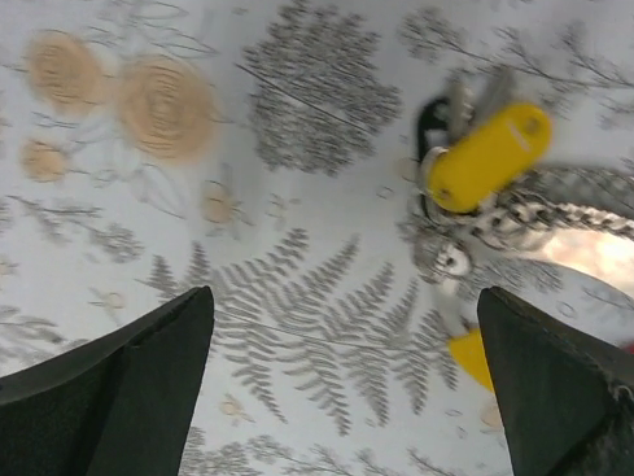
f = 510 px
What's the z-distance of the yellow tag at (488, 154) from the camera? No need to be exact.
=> Roughly 0.18 meters.
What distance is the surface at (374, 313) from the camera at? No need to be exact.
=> Roughly 0.22 meters.
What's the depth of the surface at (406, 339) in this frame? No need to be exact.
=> Roughly 0.22 meters.
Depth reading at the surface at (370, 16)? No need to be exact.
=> Roughly 0.17 meters.
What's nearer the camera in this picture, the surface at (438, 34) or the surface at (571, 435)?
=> The surface at (571, 435).
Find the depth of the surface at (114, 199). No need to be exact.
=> Roughly 0.21 meters.
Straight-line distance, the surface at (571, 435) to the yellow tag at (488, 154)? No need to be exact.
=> Roughly 0.11 meters.
